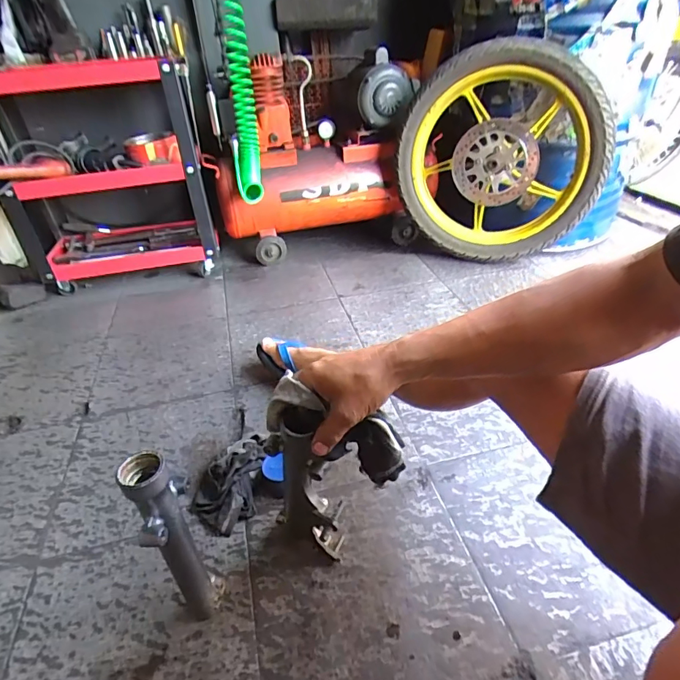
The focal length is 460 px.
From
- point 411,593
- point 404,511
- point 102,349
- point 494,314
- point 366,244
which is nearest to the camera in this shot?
point 494,314

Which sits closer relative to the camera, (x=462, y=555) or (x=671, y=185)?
(x=462, y=555)

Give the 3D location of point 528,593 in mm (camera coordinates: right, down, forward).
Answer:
(241, 323, 584)

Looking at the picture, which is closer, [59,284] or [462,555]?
[462,555]

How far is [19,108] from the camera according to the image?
120.6cm

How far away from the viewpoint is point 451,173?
1.248 metres

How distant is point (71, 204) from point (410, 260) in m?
1.035

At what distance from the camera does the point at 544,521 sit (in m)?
0.662

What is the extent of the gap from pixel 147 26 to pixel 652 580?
166.0 centimetres

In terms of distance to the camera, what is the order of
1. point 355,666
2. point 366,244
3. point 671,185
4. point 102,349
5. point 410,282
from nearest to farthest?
point 355,666
point 102,349
point 410,282
point 366,244
point 671,185

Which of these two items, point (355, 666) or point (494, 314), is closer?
point (494, 314)

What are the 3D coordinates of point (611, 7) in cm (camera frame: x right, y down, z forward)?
(61.6, -75.3, 103.6)

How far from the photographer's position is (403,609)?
57.7 cm

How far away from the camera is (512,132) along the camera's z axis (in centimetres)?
113.8

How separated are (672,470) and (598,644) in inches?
10.53

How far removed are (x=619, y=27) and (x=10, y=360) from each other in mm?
1618

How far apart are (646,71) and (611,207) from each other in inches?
13.97

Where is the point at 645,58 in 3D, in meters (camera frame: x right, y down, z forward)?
(0.743, -0.685, 1.112)

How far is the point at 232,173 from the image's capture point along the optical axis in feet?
4.363

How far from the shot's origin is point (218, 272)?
137.5 cm

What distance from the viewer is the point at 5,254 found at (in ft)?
4.825

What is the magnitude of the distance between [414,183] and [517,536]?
0.963 m

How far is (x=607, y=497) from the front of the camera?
1.448 feet
